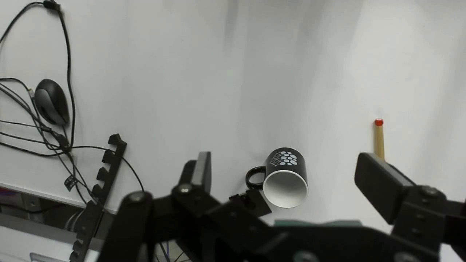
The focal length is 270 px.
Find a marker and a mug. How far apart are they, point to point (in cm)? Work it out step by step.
Marker: pixel (379, 140), depth ≈ 52.5 cm
Mug: pixel (285, 189), depth ≈ 52.0 cm
Offset across the image ≈ 20.9 cm
Depth offset = 52.5 − 52.0 = 0.5 cm
Straight-line distance = √(offset across the image² + depth offset²) = √(20.9² + 0.5²) = 20.9 cm
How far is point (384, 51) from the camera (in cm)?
47.7
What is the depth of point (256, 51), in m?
0.524
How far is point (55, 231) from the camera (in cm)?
88.5
